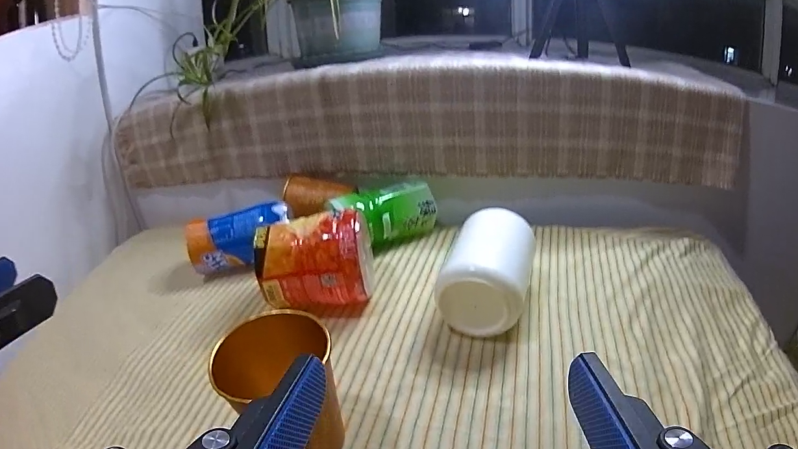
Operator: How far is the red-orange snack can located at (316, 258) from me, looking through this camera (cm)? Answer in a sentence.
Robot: The depth of the red-orange snack can located at (316, 258) is 30.9 centimeters.
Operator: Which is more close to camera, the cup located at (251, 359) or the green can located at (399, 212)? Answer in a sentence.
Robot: Of the cup located at (251, 359) and the green can located at (399, 212), the one in front from the camera's view is the cup.
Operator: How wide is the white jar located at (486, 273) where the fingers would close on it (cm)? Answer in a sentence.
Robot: A grasp on the white jar located at (486, 273) requires a jaw opening of about 6.5 centimeters.
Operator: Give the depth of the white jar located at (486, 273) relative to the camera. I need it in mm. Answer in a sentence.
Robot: The white jar located at (486, 273) has a depth from the camera of 284 millimeters.
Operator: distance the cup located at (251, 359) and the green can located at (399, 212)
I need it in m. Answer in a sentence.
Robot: Between the cup located at (251, 359) and the green can located at (399, 212), the distance is 0.243 meters.
